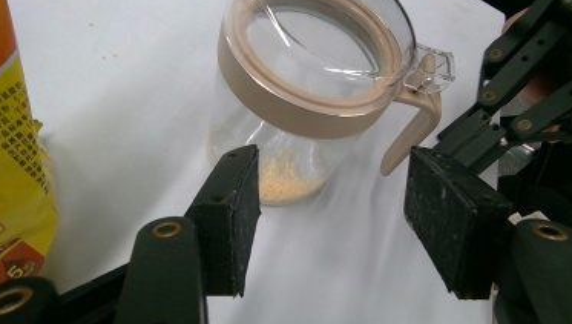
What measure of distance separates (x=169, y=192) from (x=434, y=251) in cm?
14.4

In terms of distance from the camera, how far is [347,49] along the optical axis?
145 mm

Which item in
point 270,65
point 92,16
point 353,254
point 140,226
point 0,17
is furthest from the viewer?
point 92,16

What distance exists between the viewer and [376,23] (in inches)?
5.70

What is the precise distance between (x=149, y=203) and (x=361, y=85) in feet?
0.41

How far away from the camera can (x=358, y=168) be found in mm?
228

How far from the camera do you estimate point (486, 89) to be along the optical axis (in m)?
0.16

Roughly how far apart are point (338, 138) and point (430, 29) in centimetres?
25.8

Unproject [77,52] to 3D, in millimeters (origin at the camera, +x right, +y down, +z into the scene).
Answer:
(-130, -68, 214)

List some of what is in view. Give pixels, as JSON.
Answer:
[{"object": "clear lid", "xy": [321, 36]}]

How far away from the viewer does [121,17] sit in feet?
0.78

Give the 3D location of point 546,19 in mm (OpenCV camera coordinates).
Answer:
(126, -69, 155)

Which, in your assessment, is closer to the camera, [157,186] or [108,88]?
[157,186]

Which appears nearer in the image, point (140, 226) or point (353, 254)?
point (140, 226)

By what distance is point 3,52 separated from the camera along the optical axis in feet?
0.30

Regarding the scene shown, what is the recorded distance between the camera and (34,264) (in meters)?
0.13

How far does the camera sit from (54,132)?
18.5cm

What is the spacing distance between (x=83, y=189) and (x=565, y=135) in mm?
235
